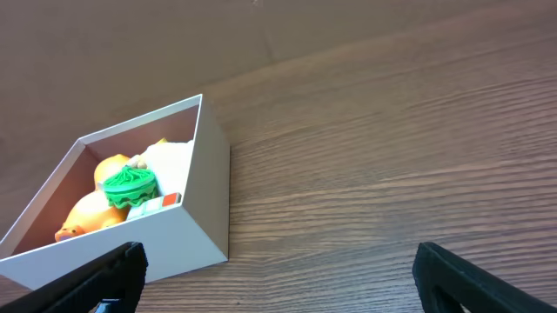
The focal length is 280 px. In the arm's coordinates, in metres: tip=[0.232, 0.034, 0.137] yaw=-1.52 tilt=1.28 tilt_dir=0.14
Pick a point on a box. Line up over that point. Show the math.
Box: pixel (183, 234)
Going straight down, the gripper lands: below the image
Gap right in the image ≈ -0.114 m
Gap up in the image ≈ 0.088 m
Image right, in the arm's axes = (cos(yaw), sin(yaw)) = (cos(-1.52), sin(-1.52)) = (0.051, -0.999)
Image up, in the arm's axes = (-sin(yaw), cos(yaw)) = (0.999, 0.051)
Move = gap right × image right + gap up × image up = -0.114 × (0.051, -0.999) + 0.088 × (0.999, 0.051) = (0.082, 0.118) m
Goal = tip + move = (0.232, 0.034) + (0.082, 0.118) = (0.314, 0.152) m
Length of the move = √(0.082² + 0.118²) = 0.144 m
Lined up already (within 0.02 m)? 0.144 ≥ 0.02, so no
